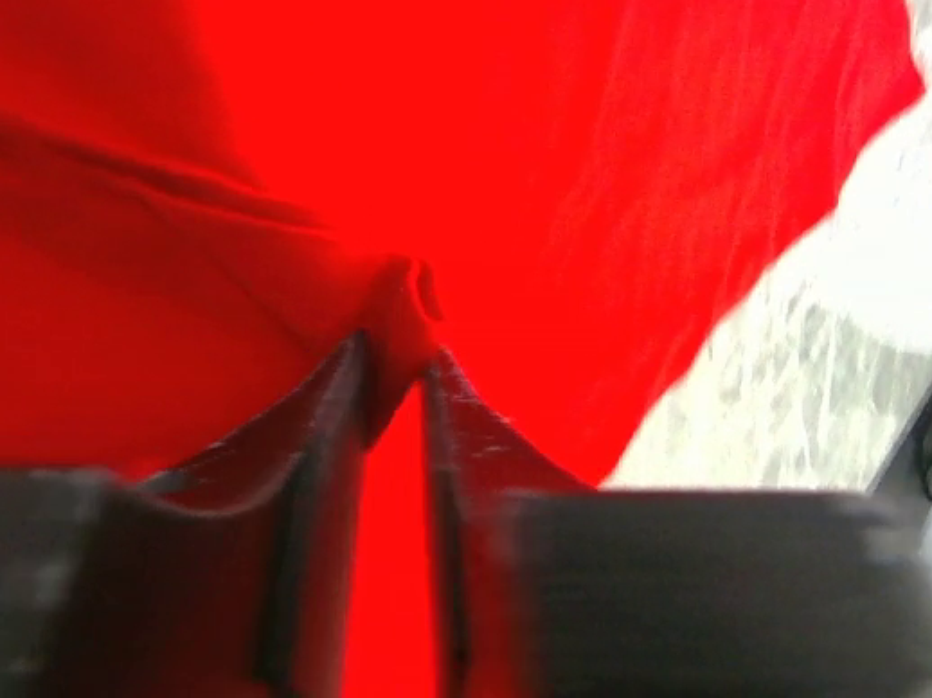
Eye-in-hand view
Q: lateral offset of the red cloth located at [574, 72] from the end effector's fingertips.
55mm right
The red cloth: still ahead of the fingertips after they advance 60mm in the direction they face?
yes
